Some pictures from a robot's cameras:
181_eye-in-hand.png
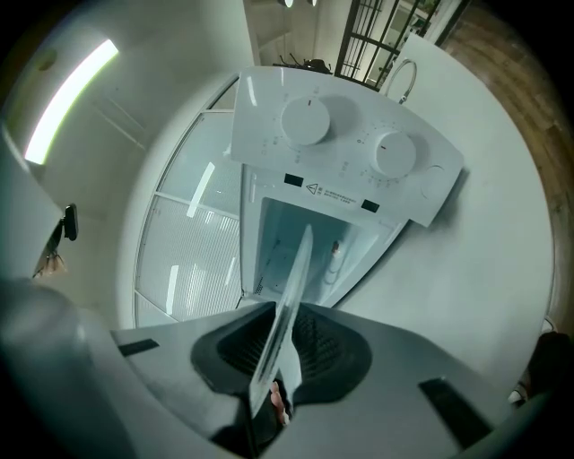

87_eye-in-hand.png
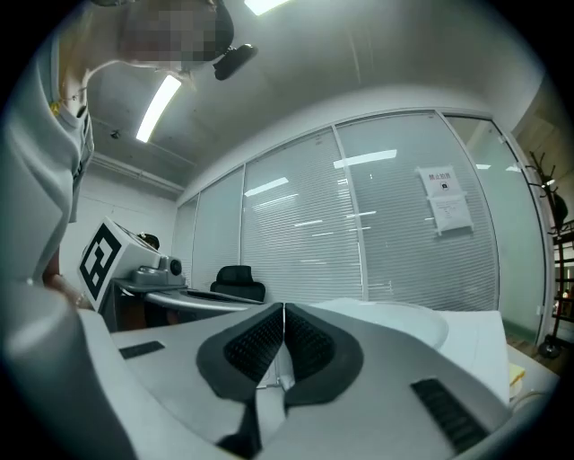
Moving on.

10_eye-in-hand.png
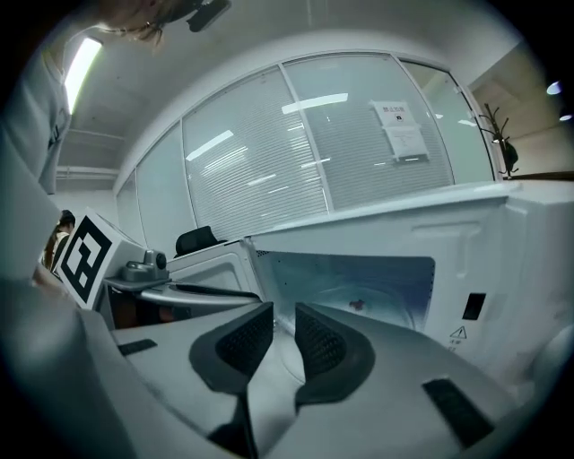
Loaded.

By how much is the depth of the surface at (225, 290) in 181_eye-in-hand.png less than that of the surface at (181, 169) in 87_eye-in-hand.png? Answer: 1643 millimetres
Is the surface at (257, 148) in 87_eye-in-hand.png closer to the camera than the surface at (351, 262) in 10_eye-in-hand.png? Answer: No
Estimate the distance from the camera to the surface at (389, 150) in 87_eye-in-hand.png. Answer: About 790 millimetres
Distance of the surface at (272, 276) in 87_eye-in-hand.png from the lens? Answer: About 1088 millimetres
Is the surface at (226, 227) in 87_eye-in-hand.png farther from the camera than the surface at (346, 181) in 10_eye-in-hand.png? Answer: Yes
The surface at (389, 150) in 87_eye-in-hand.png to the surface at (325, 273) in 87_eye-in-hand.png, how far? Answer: About 1054 millimetres
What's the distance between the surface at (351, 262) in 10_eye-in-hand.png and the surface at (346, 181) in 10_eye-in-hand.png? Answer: About 614 millimetres
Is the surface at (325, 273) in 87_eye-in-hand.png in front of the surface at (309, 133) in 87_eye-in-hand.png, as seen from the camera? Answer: Yes
